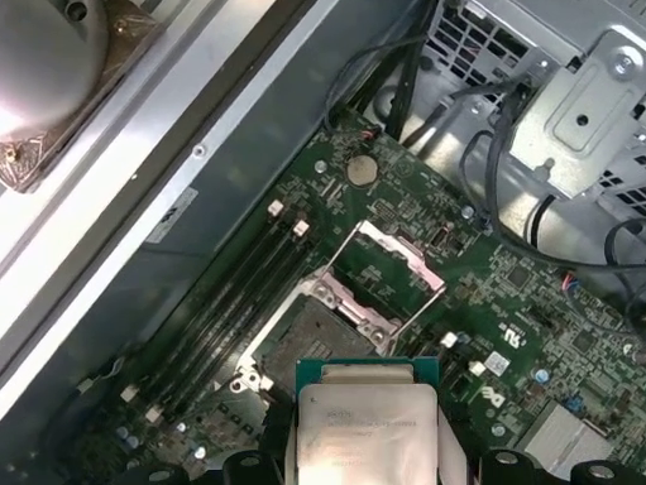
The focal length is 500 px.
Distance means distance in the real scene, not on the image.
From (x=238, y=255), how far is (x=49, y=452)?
15.6cm

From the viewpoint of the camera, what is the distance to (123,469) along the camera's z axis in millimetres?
328

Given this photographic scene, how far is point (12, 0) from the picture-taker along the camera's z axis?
0.928 ft

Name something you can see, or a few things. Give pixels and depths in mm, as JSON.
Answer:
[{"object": "cpu cover", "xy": [387, 265], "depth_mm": 326}]

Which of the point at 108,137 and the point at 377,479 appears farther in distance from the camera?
the point at 108,137

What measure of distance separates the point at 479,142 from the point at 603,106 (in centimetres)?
10.2

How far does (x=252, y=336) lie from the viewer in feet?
1.075

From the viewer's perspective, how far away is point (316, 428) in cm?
15.5

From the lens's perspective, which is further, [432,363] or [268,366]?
[268,366]

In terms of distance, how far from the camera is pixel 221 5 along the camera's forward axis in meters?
0.366

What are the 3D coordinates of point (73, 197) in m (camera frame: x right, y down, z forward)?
(-0.180, -0.033, 0.367)

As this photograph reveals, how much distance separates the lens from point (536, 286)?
0.321 metres

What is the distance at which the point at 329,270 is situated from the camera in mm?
323

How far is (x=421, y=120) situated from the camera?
1.141ft

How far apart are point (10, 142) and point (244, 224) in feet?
0.601

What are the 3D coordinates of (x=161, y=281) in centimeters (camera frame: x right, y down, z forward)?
(-8.9, 2.1, 27.8)

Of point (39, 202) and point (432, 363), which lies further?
point (39, 202)

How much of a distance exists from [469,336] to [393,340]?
0.162 ft
